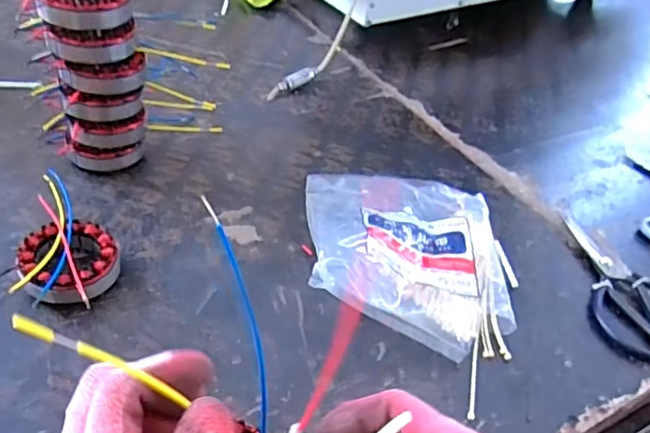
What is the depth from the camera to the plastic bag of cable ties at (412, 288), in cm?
54.5
